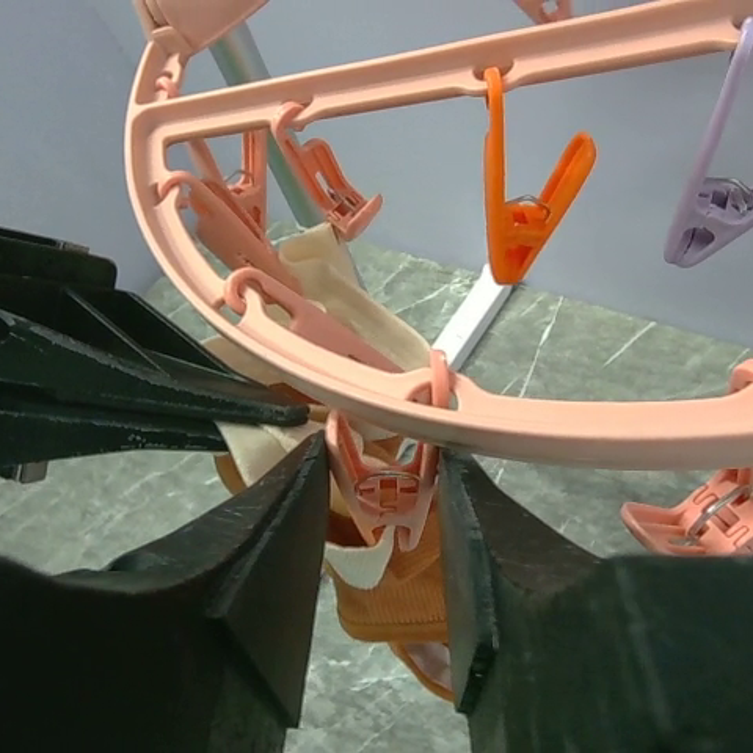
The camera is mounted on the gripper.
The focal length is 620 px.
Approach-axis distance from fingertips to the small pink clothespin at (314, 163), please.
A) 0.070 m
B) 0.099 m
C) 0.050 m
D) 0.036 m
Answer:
B
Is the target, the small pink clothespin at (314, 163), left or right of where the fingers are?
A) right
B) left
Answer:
B
